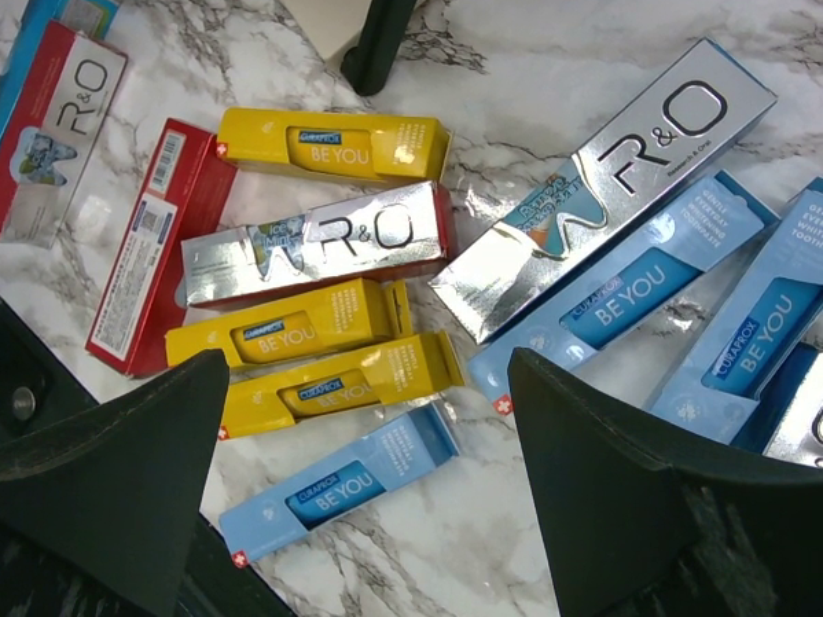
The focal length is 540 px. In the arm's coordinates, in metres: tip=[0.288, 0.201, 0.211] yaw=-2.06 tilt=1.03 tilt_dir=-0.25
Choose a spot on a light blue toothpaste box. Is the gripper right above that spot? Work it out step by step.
Light blue toothpaste box: at (715, 217)
Spot straight below the gripper: (487, 354)
Error right in the image ≈ 0.116 m
Error up in the image ≈ 0.065 m
Image right, in the arm's axes = (cos(yaw), sin(yaw)) = (cos(-2.06), sin(-2.06)) = (-0.470, -0.883)
Image up, in the arm's axes = (-sin(yaw), cos(yaw)) = (0.883, -0.470)
Move = error right * image right + error up * image up = 0.116 * (-0.470, -0.883) + 0.065 * (0.883, -0.470) = (0.003, -0.133) m
Goal = tip + move = (0.288, 0.201) + (0.003, -0.133) = (0.291, 0.068) m
Distance to move = sqrt(0.003^2 + (-0.133)^2) = 0.133 m
Lined up (within 0.02 m)? 0.133 >= 0.02, so no
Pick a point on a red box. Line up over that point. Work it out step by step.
Red box: at (186, 187)
Spot straight below the gripper: (487, 354)
Error right in the image ≈ -0.206 m
Error up in the image ≈ 0.119 m
Image right, in the arm's axes = (cos(yaw), sin(yaw)) = (cos(-2.06), sin(-2.06)) = (-0.470, -0.883)
Image up, in the arm's axes = (-sin(yaw), cos(yaw)) = (0.883, -0.470)
Move = error right * image right + error up * image up = -0.206 * (-0.470, -0.883) + 0.119 * (0.883, -0.470) = (0.202, 0.126) m
Goal = tip + move = (0.288, 0.201) + (0.202, 0.126) = (0.490, 0.327) m
Distance to move = sqrt(0.202^2 + 0.126^2) = 0.238 m
Lined up before the move (within 0.02 m)? 0.238 >= 0.02, so no
